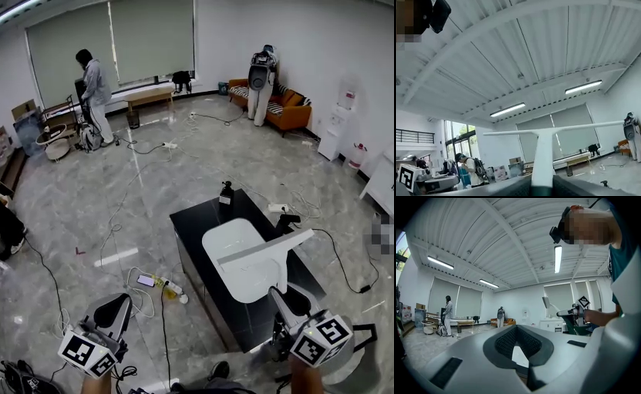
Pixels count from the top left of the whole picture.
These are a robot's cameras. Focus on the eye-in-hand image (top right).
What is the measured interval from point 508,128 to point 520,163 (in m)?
1.837

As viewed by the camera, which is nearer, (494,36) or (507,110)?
(494,36)

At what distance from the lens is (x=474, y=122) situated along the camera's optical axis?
4.199m

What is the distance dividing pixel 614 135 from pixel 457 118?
6459 millimetres

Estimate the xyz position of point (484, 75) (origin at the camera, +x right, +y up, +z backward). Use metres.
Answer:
(-0.746, 0.503, -2.355)

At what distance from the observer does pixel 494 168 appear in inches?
156.36

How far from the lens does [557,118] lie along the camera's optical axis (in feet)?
14.741

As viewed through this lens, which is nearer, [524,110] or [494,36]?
[494,36]

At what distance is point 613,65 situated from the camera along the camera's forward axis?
2355mm

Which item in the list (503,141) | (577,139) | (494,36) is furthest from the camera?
(503,141)

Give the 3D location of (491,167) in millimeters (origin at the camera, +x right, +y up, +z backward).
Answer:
(-1433, -3158, -4142)

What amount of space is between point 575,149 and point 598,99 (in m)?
2.691

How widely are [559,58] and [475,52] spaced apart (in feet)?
5.564

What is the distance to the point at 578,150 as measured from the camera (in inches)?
141.82

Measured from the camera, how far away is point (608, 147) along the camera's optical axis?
3003mm

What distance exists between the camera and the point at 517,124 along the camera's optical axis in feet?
16.646

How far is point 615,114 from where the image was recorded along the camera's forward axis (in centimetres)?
320.2
